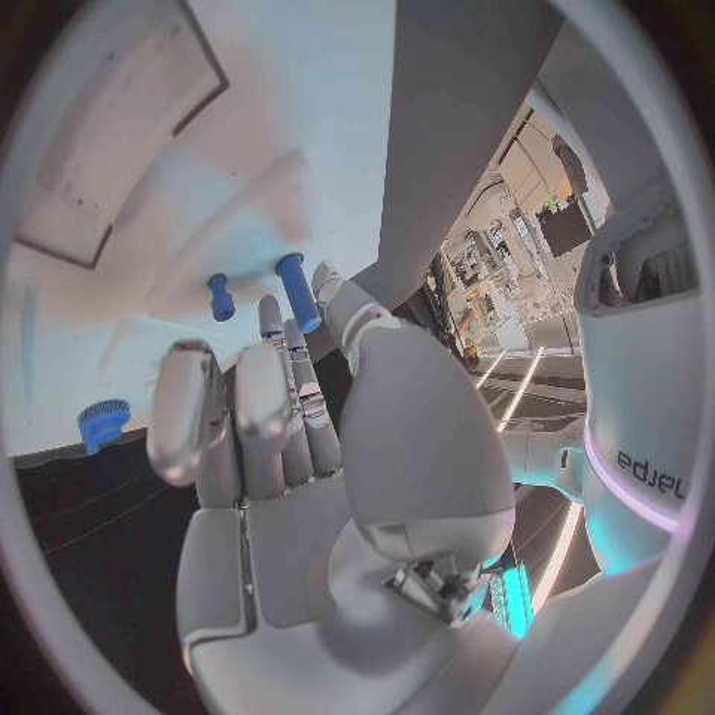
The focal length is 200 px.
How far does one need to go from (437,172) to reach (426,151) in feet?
0.119

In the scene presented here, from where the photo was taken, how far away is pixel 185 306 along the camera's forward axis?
0.101 m

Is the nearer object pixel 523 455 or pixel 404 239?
pixel 404 239

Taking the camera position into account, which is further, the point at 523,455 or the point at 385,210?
the point at 523,455

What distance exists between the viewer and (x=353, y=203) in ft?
0.416

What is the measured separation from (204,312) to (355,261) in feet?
0.492

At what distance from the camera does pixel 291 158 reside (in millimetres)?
74

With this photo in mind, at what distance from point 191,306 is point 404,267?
31.6 centimetres

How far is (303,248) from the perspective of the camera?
13.7 cm

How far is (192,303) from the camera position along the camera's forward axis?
0.341ft

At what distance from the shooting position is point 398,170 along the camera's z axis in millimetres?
119

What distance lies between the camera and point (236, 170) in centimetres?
6.1

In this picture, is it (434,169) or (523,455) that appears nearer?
(434,169)

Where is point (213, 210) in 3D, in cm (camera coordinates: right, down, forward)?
(-6.1, -5.2, 6.9)

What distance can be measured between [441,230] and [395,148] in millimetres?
213

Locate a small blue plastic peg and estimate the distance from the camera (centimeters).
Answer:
[298,291], 12.3 centimeters

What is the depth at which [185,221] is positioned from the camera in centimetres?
6.2

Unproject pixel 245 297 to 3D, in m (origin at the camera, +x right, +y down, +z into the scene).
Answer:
(-0.080, -0.036, 0.139)
